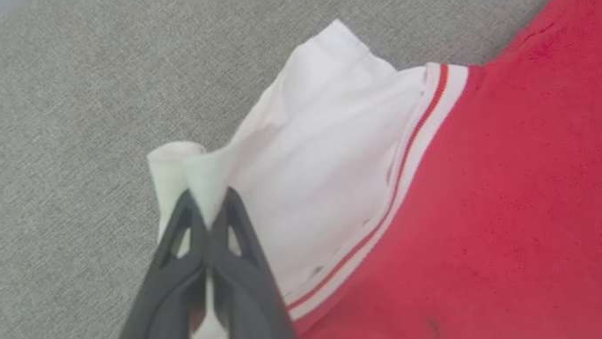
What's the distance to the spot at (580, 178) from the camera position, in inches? 8.7 inches
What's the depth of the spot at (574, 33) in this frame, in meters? 0.239 meters
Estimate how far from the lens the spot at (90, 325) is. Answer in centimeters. 19.4 centimeters
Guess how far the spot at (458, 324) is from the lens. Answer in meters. 0.201 meters
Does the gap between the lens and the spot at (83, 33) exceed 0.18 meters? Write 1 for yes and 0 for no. 1
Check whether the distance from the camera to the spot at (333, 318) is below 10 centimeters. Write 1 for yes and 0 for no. 0
